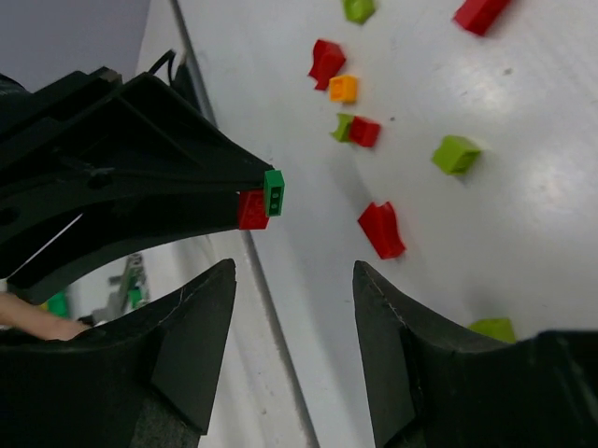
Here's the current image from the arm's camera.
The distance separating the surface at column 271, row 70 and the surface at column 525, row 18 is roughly 22.5 cm.
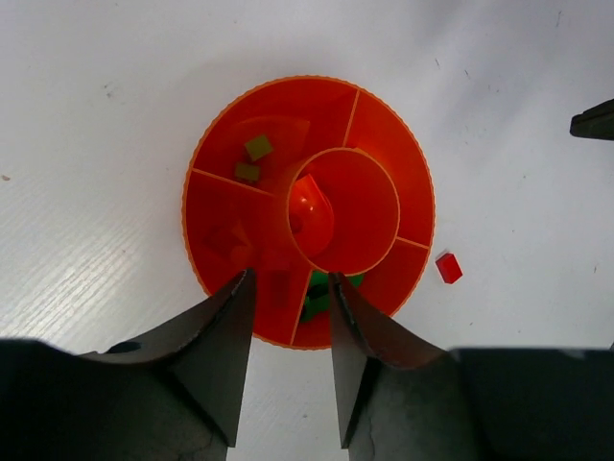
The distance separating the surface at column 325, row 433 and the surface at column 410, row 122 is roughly 27.9 cm.
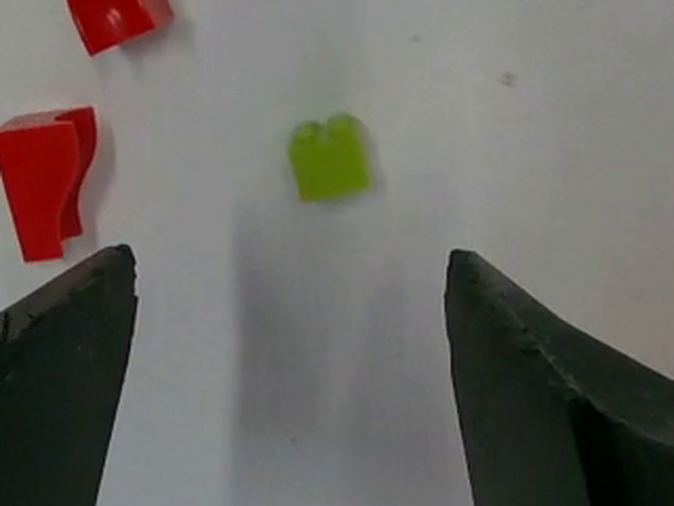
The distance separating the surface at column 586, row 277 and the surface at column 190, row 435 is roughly 11.1 cm.
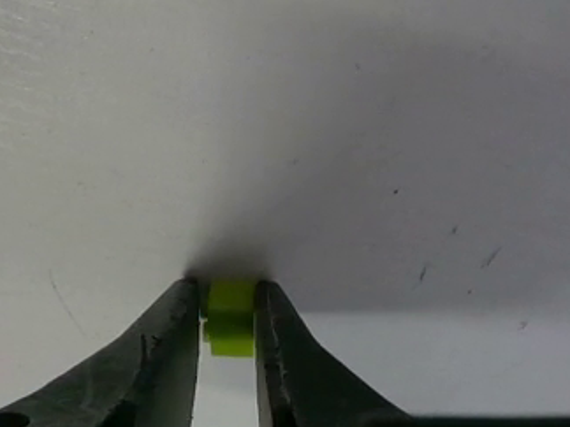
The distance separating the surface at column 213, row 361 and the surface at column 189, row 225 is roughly 4.4 cm.
